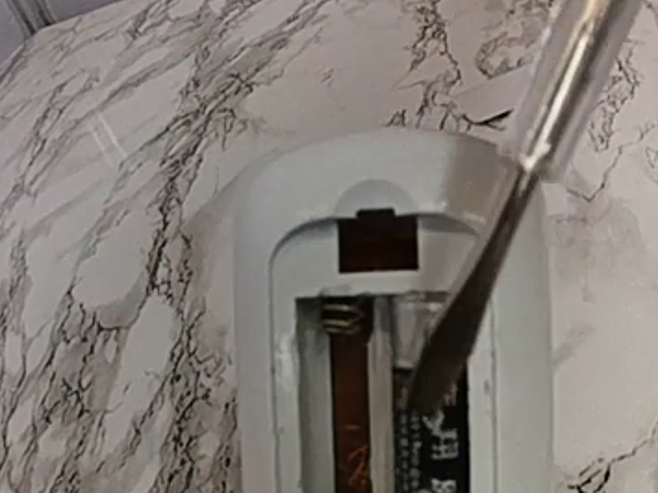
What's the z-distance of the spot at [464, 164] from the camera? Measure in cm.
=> approx. 7.8 centimeters
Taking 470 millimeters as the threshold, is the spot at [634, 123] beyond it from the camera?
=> no
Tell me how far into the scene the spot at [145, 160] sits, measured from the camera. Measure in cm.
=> approx. 34.8 centimeters
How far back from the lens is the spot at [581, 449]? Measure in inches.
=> approx. 6.3 inches
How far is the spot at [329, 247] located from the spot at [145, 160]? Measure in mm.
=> approx. 293 millimeters
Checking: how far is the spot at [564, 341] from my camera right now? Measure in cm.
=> approx. 18.7 centimeters
